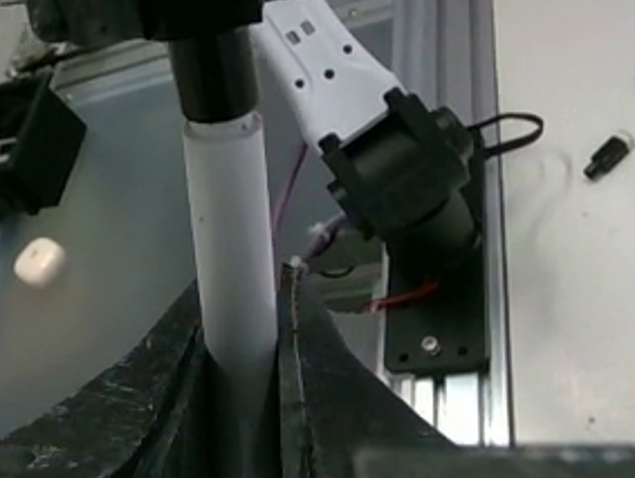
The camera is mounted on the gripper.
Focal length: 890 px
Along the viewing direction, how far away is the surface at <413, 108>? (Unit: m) 0.512 m.
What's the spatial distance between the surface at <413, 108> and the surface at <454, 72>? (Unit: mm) 231 mm.
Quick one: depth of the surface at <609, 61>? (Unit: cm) 66.6 cm.
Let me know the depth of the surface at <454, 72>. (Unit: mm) 727 mm.
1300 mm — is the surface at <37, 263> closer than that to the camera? Yes.
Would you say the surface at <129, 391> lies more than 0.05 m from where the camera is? Yes.
